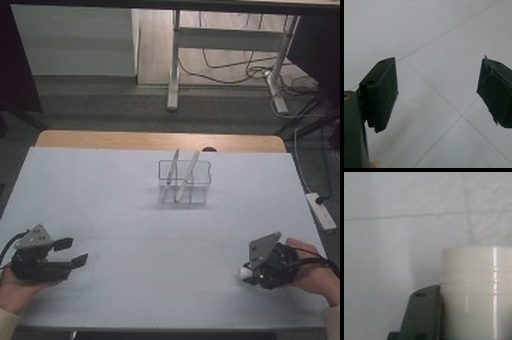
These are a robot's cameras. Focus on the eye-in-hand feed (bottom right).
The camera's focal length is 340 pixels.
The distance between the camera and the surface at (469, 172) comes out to 0.13 meters.
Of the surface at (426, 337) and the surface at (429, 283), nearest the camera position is the surface at (426, 337).
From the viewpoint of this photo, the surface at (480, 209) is 0.13 meters away.
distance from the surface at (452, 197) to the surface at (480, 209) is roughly 0.01 meters
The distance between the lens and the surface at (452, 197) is 0.13 meters.
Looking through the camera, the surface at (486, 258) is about 0.09 meters away.
